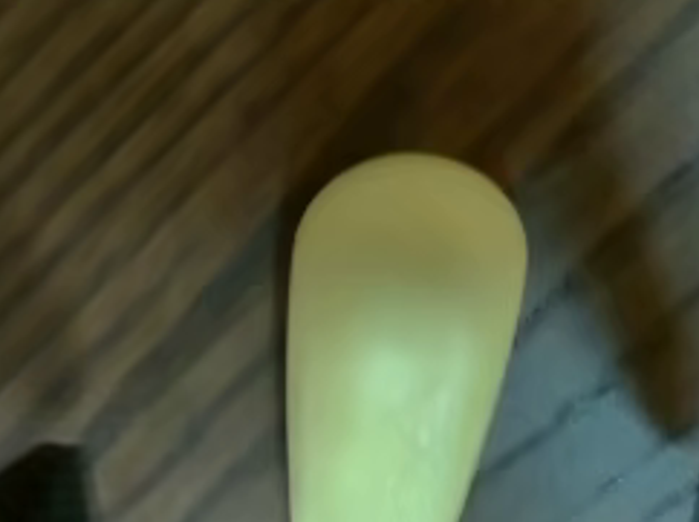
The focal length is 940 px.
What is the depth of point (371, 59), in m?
0.09
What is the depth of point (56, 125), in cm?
9.1
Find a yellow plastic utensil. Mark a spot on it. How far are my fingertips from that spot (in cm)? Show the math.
Where the fingertips would meet: at (376, 498), depth ≈ 9.5 cm
Yellow plastic utensil: at (408, 255), depth ≈ 8.6 cm
Forward = object depth - fingertip depth = 8.6 - 9.5 = -0.9 cm
Right of the fingertips ≈ 0.3 cm
Down from the fingertips ≈ -2.6 cm
Distance = √(forward² + right² + down²) = √((-0.9)² + 0.3² + (-2.6)²) = 2.8 cm
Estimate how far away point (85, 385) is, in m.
0.10
